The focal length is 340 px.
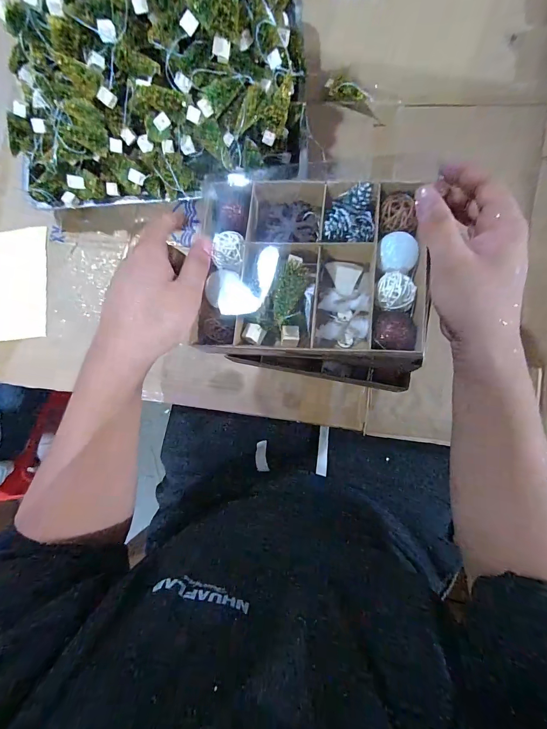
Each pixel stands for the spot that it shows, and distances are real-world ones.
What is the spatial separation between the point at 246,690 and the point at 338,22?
92.3cm

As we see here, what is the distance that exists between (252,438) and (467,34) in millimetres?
717

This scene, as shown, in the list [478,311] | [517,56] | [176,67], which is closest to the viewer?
[478,311]

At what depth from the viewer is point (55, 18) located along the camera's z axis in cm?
38.1

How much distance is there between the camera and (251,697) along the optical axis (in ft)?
1.04

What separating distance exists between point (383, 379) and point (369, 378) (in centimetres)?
1.5

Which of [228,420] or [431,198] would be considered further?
[228,420]

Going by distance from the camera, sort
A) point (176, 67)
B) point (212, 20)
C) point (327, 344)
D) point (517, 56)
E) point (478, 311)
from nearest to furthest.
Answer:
point (478, 311), point (327, 344), point (212, 20), point (176, 67), point (517, 56)

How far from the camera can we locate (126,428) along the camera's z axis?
0.958ft

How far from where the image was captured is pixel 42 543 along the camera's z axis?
0.29 m

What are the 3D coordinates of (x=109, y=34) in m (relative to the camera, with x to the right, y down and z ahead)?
(-0.190, -0.383, 0.388)

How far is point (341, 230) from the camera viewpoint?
12.31 inches

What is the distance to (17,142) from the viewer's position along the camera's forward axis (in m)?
0.48

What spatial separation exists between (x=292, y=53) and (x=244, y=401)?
19.72 inches

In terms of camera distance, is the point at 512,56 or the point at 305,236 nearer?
the point at 305,236

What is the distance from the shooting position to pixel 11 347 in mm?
560

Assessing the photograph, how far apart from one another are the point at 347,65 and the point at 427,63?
4.98 inches

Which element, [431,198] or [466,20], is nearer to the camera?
[431,198]

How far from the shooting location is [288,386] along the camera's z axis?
1.630 ft

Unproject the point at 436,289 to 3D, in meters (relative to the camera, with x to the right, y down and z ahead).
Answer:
(0.126, -0.058, 0.260)

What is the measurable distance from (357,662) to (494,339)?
0.34m

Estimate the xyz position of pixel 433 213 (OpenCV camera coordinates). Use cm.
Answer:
(11.9, -11.2, 24.9)

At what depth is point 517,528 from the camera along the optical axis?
29.1 centimetres
